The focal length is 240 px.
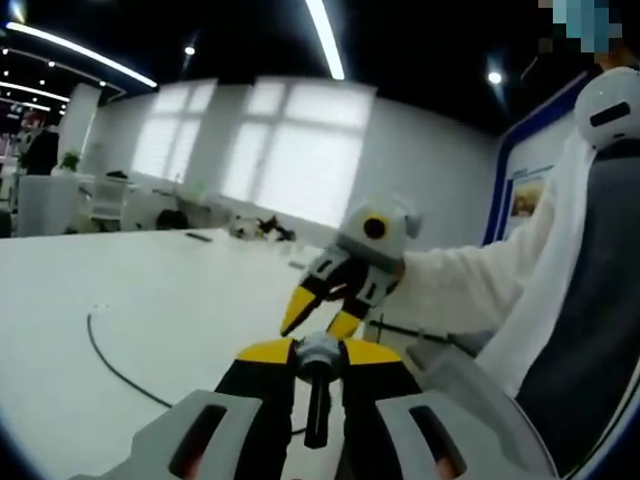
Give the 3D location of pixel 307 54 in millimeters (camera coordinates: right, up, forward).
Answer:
(-138, 2230, 2197)

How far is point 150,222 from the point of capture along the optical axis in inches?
61.00

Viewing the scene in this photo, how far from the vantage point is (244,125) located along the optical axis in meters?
2.629

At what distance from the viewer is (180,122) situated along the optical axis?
2807mm

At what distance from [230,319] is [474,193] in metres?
2.604

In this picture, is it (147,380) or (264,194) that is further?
(264,194)

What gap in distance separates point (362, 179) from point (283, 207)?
934 mm

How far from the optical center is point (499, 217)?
1.875m

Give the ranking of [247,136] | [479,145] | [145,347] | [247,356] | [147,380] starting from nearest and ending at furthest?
[247,356] → [147,380] → [145,347] → [479,145] → [247,136]

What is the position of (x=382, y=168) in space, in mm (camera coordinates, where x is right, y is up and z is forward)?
(668, 763, 2377)

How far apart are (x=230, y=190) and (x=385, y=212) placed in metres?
2.813

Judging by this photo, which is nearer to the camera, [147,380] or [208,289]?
[147,380]

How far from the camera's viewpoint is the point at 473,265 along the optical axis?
1.034ft

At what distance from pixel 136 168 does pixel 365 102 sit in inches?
148.16

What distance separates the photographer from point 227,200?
107.85 inches

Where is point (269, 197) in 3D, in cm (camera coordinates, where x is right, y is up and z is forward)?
(-57.8, 49.4, 265.2)

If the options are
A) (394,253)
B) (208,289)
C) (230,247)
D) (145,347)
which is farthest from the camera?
(230,247)

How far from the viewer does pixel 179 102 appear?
2791 millimetres

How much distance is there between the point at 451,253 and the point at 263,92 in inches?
121.28

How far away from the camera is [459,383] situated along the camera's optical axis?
230mm

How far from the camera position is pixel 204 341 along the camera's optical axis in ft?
1.522

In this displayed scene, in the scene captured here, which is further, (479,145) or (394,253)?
(479,145)

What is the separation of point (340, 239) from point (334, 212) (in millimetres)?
2292
